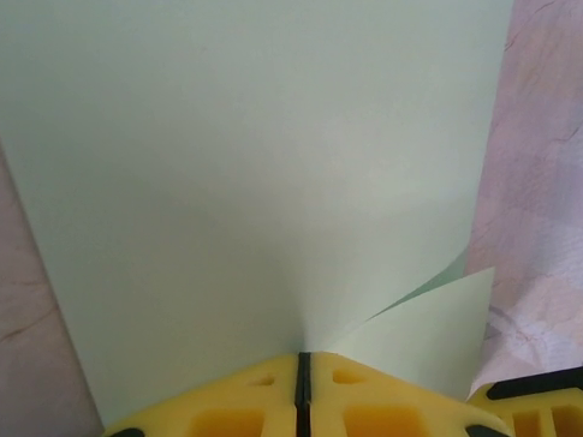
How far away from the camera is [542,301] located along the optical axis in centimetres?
21.3

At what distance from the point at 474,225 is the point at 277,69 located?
86 mm

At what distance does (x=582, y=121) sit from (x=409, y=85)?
11.2 centimetres

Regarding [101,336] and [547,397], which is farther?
[547,397]

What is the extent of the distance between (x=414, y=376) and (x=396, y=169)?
0.071m

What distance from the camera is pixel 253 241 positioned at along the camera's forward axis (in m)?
0.074

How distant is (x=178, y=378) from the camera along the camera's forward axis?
7.3 cm

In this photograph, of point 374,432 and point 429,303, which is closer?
point 374,432

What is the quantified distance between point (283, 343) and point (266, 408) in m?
0.020

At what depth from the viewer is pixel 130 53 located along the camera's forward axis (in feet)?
0.166

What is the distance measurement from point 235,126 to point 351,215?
0.110ft

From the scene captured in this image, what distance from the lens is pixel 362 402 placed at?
0.070m

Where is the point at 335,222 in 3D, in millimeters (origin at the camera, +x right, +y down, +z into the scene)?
(8, 1, 86)

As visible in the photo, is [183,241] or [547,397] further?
[547,397]

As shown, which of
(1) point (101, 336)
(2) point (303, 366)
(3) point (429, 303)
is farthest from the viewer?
(3) point (429, 303)

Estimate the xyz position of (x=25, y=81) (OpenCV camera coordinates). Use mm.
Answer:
(-26, -13, 45)

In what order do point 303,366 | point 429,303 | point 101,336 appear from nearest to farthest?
point 101,336
point 303,366
point 429,303

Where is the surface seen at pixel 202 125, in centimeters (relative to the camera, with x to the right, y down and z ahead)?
(-1.1, -1.2, 6.0)

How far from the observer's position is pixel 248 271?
7.5 centimetres

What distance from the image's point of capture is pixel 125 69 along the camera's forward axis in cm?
5.1

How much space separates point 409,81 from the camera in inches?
3.40

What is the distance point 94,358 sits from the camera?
2.43 inches

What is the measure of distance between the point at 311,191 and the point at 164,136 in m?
0.029
